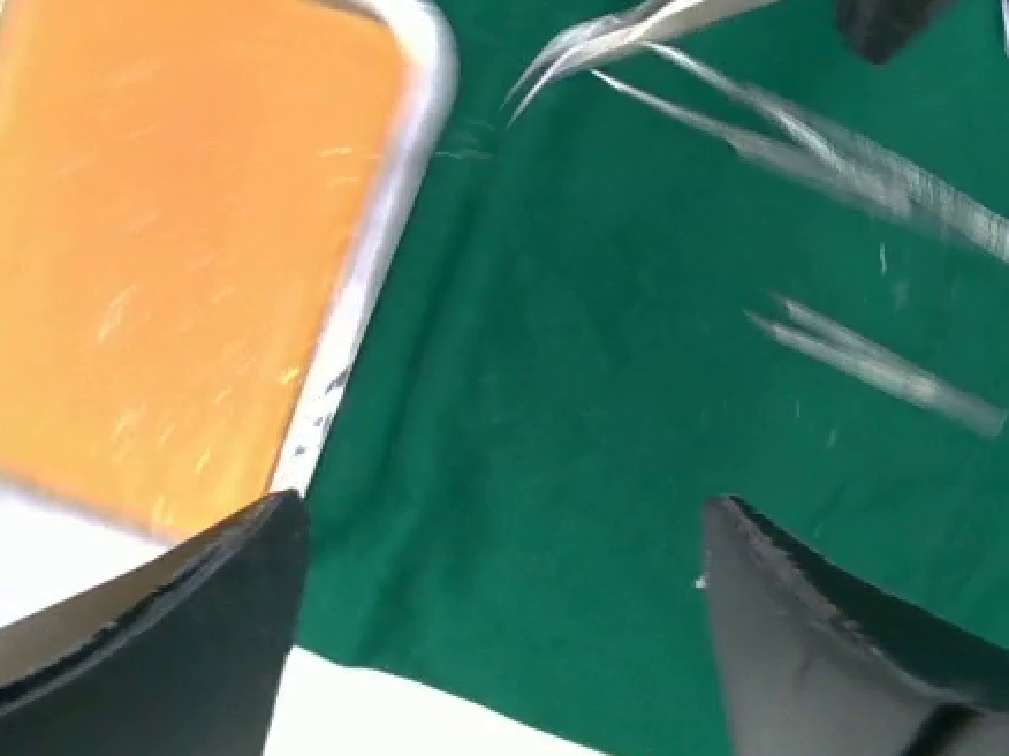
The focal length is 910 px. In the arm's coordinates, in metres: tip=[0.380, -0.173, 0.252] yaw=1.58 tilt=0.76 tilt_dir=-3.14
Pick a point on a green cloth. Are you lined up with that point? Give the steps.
Green cloth: at (565, 381)
Spot straight below the gripper: (531, 384)
Offset right in the picture ≈ 0.014 m
Offset up in the picture ≈ 0.001 m
Picture right, in the arm's axes = (cos(yaw), sin(yaw)) = (cos(1.58), sin(1.58)) = (-0.009, 1.000)
Picture up, in the arm's axes = (-sin(yaw), cos(yaw)) = (-1.000, -0.009)
Move = offset right * picture right + offset up * picture up = 0.014 * (-0.009, 1.000) + 0.001 * (-1.000, -0.009) = (-0.001, 0.014) m
New position = tip + move = (0.380, -0.173) + (-0.001, 0.014) = (0.379, -0.159) m
Distance to move = sqrt((-0.001)^2 + 0.014^2) = 0.014 m
Lined up (within 0.02 m)? 0.014 < 0.02, so yes
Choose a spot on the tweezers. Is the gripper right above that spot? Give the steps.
Tweezers: at (814, 335)
Spot straight below the gripper: (531, 384)
Offset right in the picture ≈ 0.117 m
Offset up in the picture ≈ 0.020 m
Picture right, in the arm's axes = (cos(yaw), sin(yaw)) = (cos(1.58), sin(1.58)) = (-0.009, 1.000)
Picture up, in the arm's axes = (-sin(yaw), cos(yaw)) = (-1.000, -0.009)
Move = offset right * picture right + offset up * picture up = 0.117 * (-0.009, 1.000) + 0.020 * (-1.000, -0.009) = (-0.021, 0.117) m
New position = tip + move = (0.380, -0.173) + (-0.021, 0.117) = (0.359, -0.056) m
Distance to move = sqrt((-0.021)^2 + 0.117^2) = 0.119 m
Lined up (within 0.02 m)? 0.119 >= 0.02, so no
